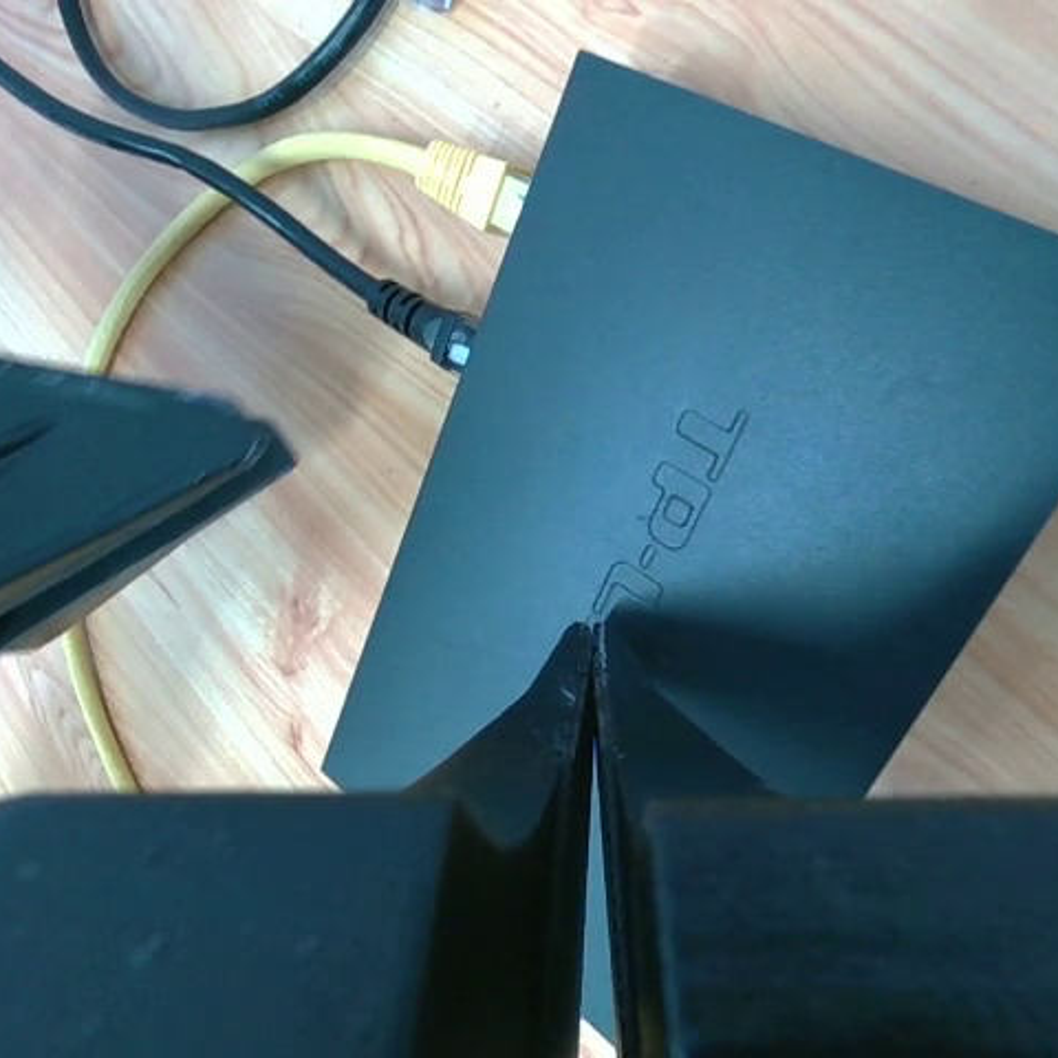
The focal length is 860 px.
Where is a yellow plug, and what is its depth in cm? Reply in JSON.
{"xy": [468, 188], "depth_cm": 16.2}
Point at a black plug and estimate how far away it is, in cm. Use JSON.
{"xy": [417, 320], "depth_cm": 17.3}
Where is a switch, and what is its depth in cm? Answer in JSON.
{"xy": [832, 397], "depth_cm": 12.4}
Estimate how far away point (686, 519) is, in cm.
13.8
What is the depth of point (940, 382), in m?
0.116
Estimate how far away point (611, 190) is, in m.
0.138
